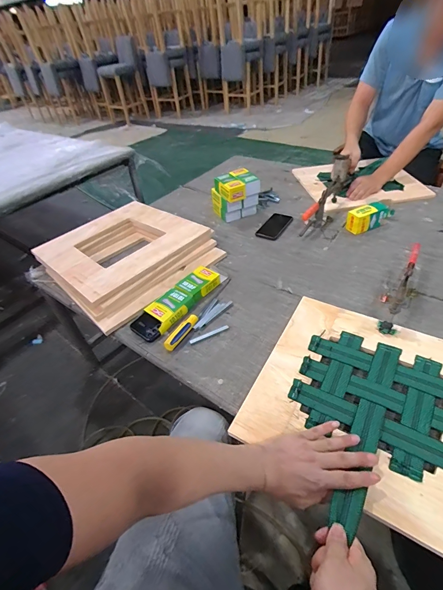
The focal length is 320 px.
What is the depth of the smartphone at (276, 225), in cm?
112.8
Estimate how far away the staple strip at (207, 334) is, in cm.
77.1
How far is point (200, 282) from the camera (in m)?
0.892
